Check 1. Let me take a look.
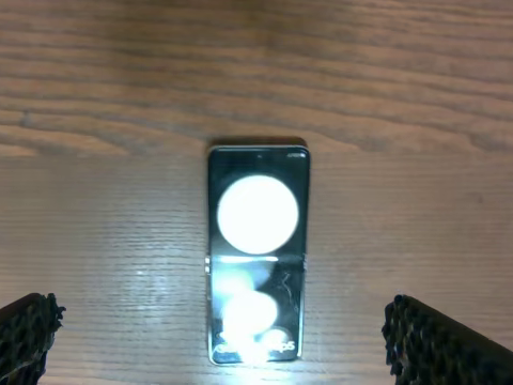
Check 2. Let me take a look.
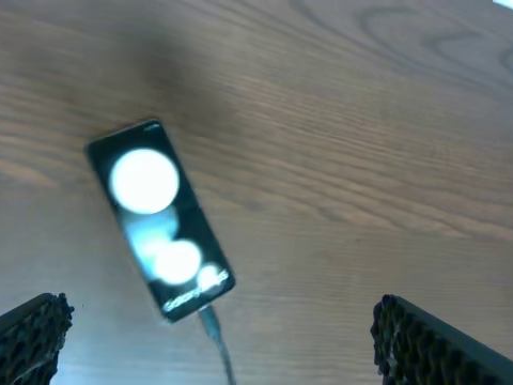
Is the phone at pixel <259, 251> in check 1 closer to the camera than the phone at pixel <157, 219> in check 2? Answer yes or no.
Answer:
Yes
